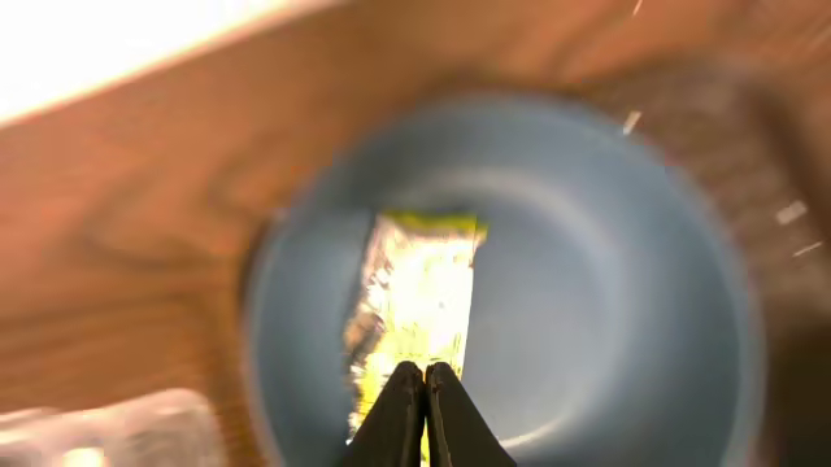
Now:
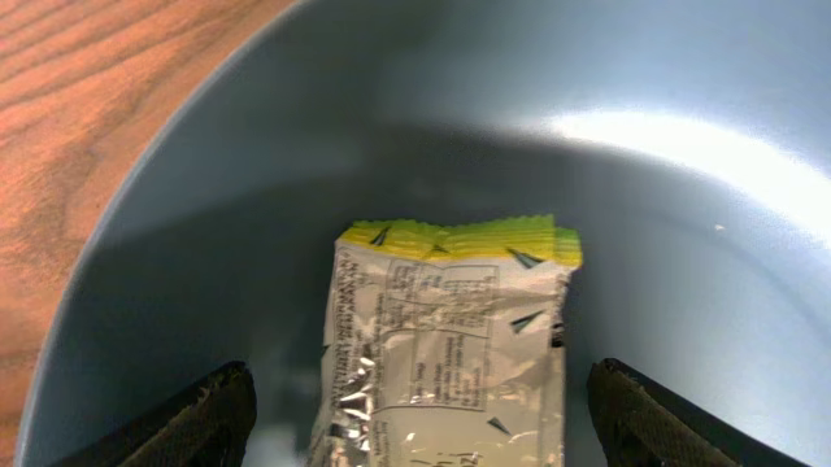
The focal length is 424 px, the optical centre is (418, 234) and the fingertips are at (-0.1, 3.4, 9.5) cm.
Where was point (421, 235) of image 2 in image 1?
[415, 217]
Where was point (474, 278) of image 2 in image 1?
[438, 237]
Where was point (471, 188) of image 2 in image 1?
[441, 201]
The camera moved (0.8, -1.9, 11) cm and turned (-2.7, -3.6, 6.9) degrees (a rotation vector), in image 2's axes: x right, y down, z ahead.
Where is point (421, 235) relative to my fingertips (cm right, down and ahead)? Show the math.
Match in image 1: (415, 217)
Lens distortion: small
With the camera's turn undone = (415, 217) rotated by (2.7, 3.6, -6.9) degrees = (438, 196)
Parallax in y = 196 − 235 = -39 px
Pixels from centre = 196 − 234 = -38 px
Depth = (focal length × move down − pixels from centre × move ahead) ÷ parallax = (424 × (-1.9) − (-38) × 11) ÷ (-39) = (-805.6 − (-418)) ÷ (-39) = -387.6 ÷ (-39) = 9.9 cm
Right of the camera = (x − centre x) × depth ÷ focal length = (421 − 418) × 9.9 ÷ 424 = 0.1 cm
Down from the camera = (y − centre y) × depth ÷ focal length = (235 − 234) × 9.9 ÷ 424 = 0.0 cm
From the fingertips = (right, down, depth) − fingertips = (0.1, 0.0, 9.9) − (-0.1, 3.4, 9.5) = (0.2, -3.4, 0.4) cm
Between the fingers? no
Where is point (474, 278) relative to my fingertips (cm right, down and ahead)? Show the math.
Match in image 1: (438, 237)
Lens distortion: small
With the camera's turn undone = (438, 237) rotated by (2.7, 3.6, -6.9) degrees = (464, 213)
Parallax in y = 213 − 278 = -65 px
Pixels from centre = 213 − 234 = -21 px
Depth = (focal length × move down − pixels from centre × move ahead) ÷ parallax = (424 × (-1.9) − (-21) × 11) ÷ (-65) = (-805.6 − (-231)) ÷ (-65) = -574.6 ÷ (-65) = 8.8 cm
Right of the camera = (x − centre x) × depth ÷ focal length = (474 − 418) × 8.8 ÷ 424 = 1.2 cm
Down from the camera = (y − centre y) × depth ÷ focal length = (278 − 234) × 8.8 ÷ 424 = 0.9 cm
From the fingertips = (right, down, depth) − fingertips = (1.2, 0.9, 8.8) − (-0.1, 3.4, 9.5) = (1.3, -2.5, -0.7) cm
Between the fingers? no
